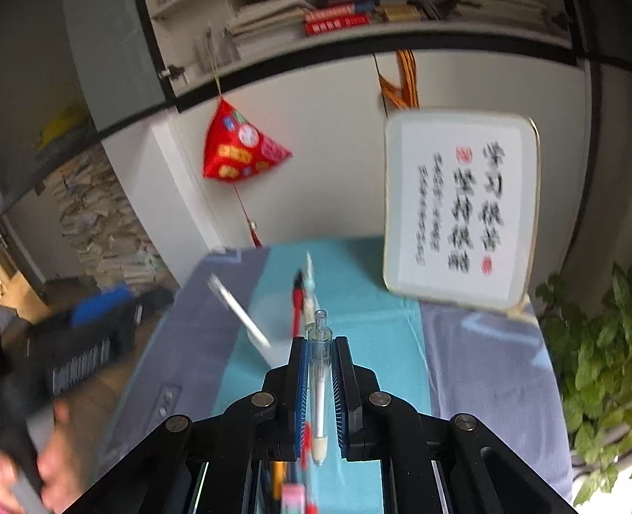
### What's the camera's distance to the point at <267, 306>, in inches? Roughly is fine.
Approximately 11 inches.

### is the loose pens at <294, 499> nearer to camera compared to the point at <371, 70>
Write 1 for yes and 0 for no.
1

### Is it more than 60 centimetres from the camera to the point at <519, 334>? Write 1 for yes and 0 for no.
0

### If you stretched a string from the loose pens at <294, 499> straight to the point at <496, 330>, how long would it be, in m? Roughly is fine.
The distance is about 0.29 metres.

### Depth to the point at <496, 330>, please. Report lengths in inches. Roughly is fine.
Looks like 11 inches.

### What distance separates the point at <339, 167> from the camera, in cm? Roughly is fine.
Maybe 63 centimetres.

